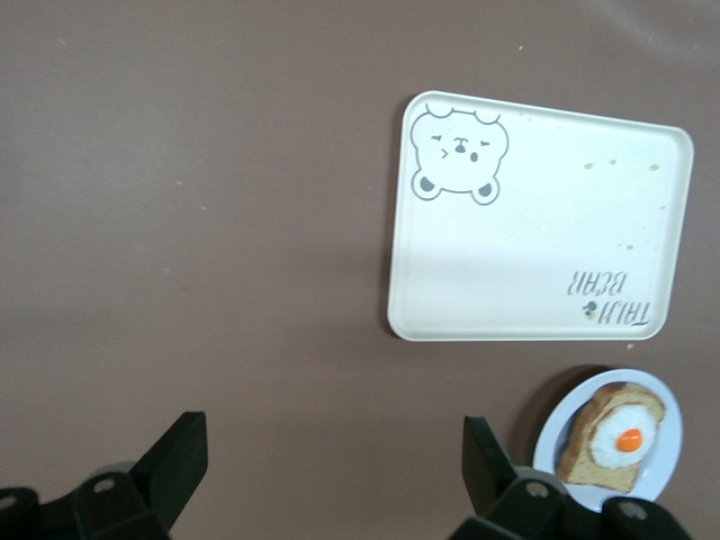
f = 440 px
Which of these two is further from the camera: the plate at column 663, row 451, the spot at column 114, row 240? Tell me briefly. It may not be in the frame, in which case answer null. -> The plate at column 663, row 451 is deeper.
